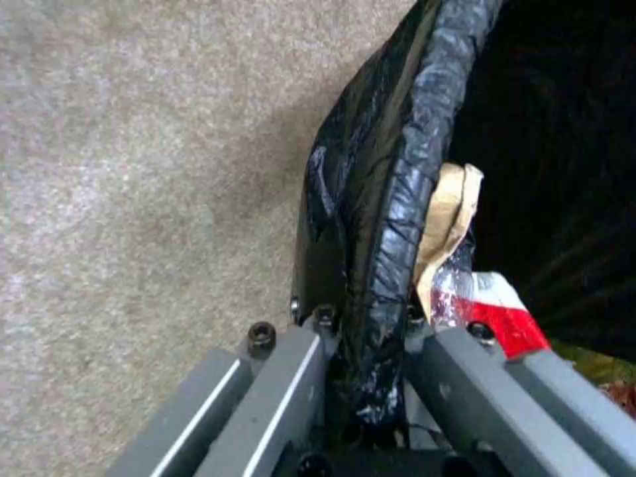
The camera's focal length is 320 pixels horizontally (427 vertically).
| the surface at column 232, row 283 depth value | 30.4 centimeters. |
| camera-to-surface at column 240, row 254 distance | 30.9 centimeters. |
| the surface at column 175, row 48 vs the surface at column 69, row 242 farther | The surface at column 175, row 48. |
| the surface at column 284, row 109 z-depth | 34.1 centimeters. |
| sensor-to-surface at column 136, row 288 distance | 26.2 centimeters. |
